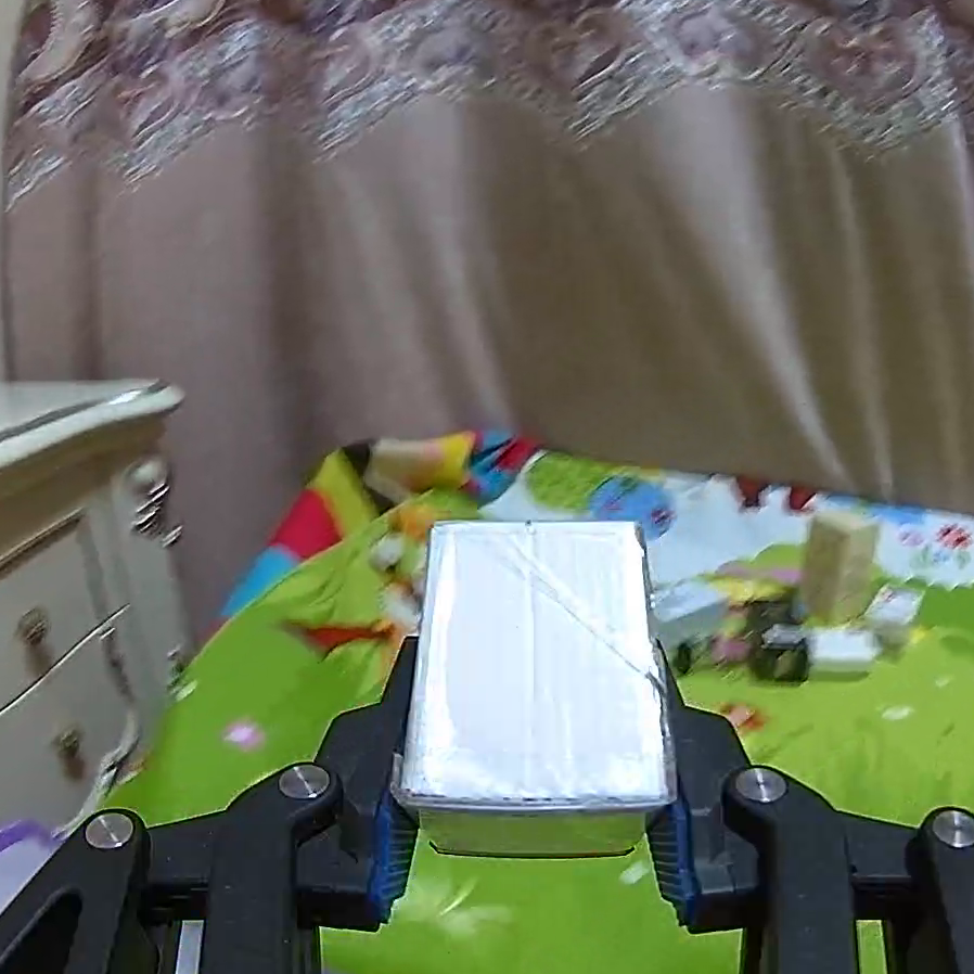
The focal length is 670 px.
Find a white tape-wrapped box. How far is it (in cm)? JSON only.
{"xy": [538, 618], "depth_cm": 9.4}
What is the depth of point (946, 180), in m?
0.531
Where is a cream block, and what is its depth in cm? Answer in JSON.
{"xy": [843, 571], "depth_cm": 54.8}
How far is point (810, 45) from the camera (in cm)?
52.5
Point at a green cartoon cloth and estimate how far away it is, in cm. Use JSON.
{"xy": [917, 771], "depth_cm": 36.0}
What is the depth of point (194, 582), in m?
0.752
